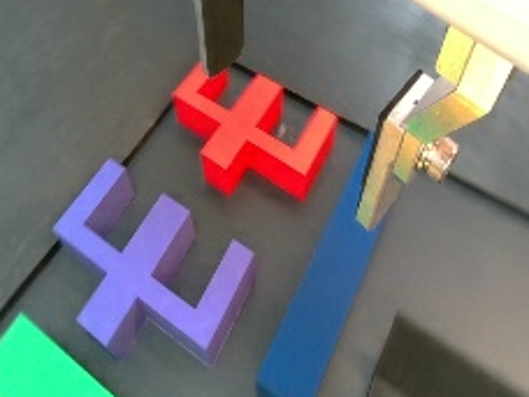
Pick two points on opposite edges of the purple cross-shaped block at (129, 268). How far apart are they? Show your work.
Real size ≈ 16.0 cm
Opposite edges: (58, 221), (228, 334)
Size in the image = √((228 − 58)² + (334 − 221)²) = 204 px
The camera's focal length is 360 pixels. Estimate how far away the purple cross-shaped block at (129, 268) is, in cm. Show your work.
Distance from the camera = focal length × real size / size in the image = 360 × 16.0 / 204 = 28.2 cm
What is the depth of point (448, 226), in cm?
33.3
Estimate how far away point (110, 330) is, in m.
0.259
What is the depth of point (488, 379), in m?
0.236
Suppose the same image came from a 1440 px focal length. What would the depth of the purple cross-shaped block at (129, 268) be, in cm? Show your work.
Distance from the camera = focal length × real size / size in the image = 1440 × 16.0 / 204 = 112.9 cm
